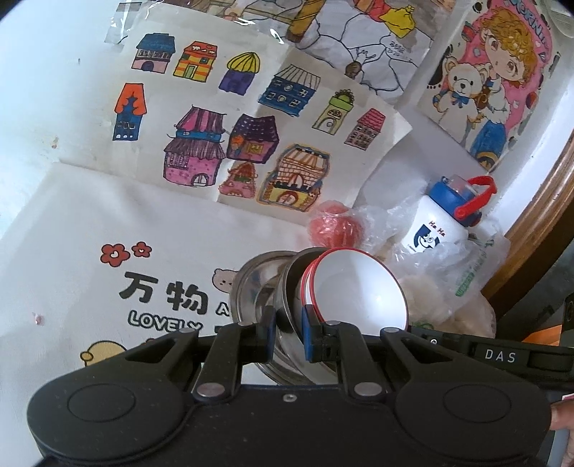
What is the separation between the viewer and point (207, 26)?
0.212m

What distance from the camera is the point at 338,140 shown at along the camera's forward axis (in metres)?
0.344

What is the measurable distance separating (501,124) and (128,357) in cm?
57.6

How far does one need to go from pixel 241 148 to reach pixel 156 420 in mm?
327

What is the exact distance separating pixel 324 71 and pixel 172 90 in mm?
185

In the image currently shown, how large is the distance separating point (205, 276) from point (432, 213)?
1.085 ft

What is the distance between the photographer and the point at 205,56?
0.237m

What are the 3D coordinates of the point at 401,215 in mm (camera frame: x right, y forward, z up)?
(171, 381, 47)

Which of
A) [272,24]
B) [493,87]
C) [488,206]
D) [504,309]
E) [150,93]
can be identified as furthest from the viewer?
[504,309]

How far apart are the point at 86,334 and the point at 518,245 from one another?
698mm

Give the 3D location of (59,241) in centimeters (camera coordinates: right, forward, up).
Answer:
(-24.2, 20.3, 0.5)

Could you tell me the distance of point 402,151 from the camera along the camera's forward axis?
0.365 meters

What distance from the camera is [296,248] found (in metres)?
0.372

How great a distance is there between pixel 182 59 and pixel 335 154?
0.240m

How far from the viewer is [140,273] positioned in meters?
0.234

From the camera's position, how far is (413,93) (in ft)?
0.985

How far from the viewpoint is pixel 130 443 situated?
35 mm

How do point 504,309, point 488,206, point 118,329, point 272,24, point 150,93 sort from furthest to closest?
1. point 504,309
2. point 488,206
3. point 150,93
4. point 272,24
5. point 118,329

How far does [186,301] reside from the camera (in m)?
0.240

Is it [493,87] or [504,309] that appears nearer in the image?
[493,87]

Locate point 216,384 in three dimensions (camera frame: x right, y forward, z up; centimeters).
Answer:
(-1.8, 5.9, -3.5)

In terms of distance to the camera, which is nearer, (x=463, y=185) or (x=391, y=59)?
(x=391, y=59)

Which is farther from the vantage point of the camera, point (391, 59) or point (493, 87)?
point (493, 87)
